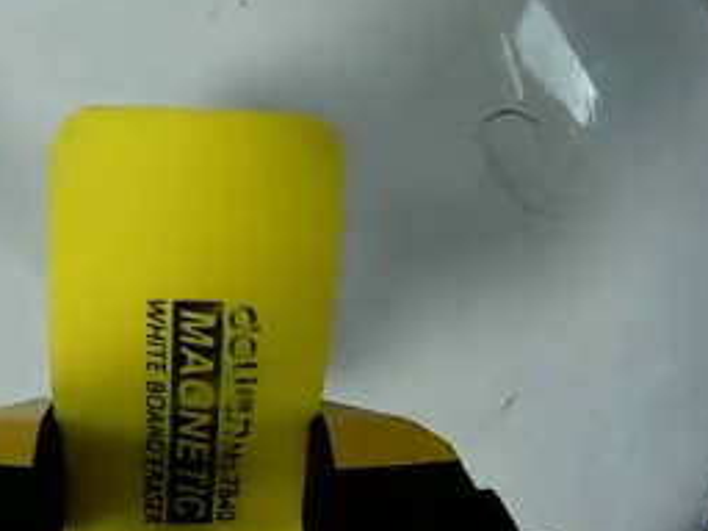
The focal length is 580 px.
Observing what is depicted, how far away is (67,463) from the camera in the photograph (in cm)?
8.4

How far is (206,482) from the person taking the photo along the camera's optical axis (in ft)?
0.304

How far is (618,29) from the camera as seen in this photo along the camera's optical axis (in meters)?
0.233

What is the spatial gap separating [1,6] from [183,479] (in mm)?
149

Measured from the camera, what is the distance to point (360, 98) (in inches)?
7.74

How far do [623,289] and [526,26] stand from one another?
0.475ft

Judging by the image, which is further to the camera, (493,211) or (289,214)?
(493,211)

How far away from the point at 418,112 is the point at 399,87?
0.012 metres

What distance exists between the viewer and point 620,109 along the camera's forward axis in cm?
24.6

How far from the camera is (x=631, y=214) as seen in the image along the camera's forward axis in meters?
0.269

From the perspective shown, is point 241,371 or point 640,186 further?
point 640,186

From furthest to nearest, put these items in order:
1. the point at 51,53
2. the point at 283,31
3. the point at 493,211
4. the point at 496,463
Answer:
1. the point at 496,463
2. the point at 493,211
3. the point at 283,31
4. the point at 51,53

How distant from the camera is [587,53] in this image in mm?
230

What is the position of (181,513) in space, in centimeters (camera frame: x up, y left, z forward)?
(-4.4, 2.7, 9.2)

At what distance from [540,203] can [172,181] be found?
7.57 inches

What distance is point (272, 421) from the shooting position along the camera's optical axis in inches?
3.72

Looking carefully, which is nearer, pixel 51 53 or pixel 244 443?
pixel 244 443

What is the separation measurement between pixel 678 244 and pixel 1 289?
327 millimetres

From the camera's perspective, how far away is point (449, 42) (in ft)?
0.666

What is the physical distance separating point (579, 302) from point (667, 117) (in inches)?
3.99

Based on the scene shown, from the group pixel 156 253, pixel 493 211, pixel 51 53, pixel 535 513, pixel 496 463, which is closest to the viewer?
pixel 156 253

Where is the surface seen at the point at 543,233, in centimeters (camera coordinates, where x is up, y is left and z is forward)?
(1.1, -8.4, 24.8)

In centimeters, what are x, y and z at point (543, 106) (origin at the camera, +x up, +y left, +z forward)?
(6.1, -8.1, 22.8)
